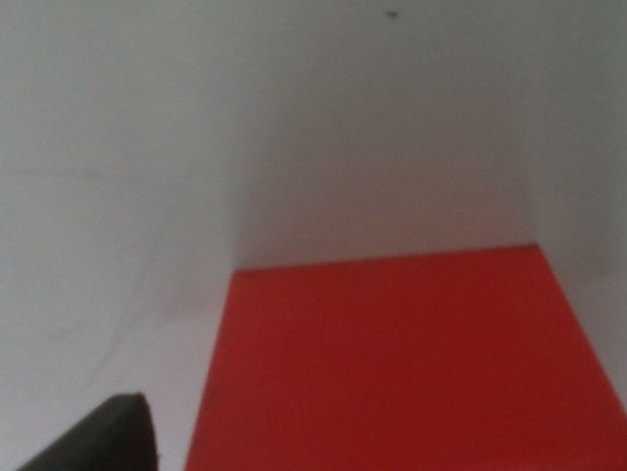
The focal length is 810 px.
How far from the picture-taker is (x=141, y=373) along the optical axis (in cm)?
14.2

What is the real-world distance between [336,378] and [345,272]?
0.03 meters

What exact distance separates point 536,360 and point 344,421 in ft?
0.09

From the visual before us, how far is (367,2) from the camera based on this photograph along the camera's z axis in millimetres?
119

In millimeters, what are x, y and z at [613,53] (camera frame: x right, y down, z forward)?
(45, -28, 120)

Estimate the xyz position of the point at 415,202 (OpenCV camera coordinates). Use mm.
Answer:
(16, -5, 130)

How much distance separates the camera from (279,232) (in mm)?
132

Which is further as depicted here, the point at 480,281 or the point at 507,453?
the point at 480,281

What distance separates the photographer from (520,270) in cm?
12.5

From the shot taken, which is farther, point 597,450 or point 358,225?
point 358,225

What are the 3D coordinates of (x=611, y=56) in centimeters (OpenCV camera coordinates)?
(4.5, -2.7, 12.1)

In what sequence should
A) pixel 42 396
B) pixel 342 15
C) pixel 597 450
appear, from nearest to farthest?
pixel 597 450 → pixel 342 15 → pixel 42 396

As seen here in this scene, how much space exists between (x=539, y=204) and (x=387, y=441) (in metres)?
0.06

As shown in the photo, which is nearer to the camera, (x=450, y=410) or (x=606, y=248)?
(x=450, y=410)

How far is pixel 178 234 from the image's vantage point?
0.13m

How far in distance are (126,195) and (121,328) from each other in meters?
0.02

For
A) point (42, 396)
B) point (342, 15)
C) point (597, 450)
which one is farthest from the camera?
point (42, 396)

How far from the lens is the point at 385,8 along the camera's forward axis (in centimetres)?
11.9

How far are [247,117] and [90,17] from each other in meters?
0.03

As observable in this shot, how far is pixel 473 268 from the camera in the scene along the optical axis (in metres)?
0.13

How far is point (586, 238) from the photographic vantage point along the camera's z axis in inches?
5.16

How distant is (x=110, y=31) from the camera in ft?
0.40
